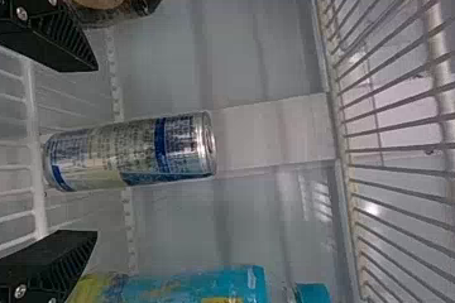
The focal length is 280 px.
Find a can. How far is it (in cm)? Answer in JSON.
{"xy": [132, 153], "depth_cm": 20.2}
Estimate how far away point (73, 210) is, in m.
0.259
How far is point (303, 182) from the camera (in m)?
0.361
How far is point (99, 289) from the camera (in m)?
0.219
